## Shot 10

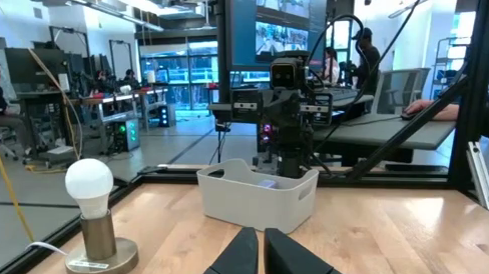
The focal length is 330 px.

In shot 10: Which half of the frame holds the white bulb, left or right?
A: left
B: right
A: left
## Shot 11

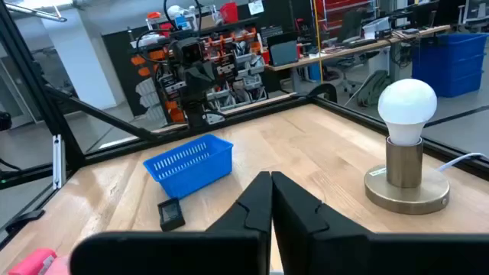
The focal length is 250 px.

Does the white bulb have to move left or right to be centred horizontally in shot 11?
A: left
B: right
A: left
